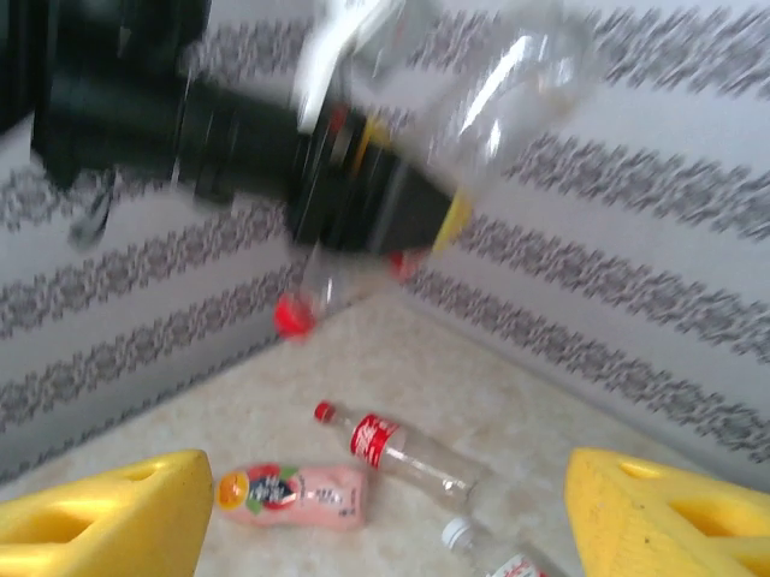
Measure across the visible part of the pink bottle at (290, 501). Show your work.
Actual size ≈ 6.0 cm
Edge pixels: (289, 523), (292, 467)
Size in pixels = √((292 - 289)² + (523 - 467)²) = 56 px
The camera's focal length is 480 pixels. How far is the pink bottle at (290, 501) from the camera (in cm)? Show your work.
Depth = focal length · actual size / size in pixels = 480 · 6.0 / 56 = 51.4 cm
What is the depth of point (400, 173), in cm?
22.1
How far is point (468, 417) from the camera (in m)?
0.691
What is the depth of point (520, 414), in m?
0.694
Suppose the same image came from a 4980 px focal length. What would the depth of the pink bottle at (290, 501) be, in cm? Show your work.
Depth = focal length · actual size / size in pixels = 4980 · 6.0 / 56 = 533.6 cm
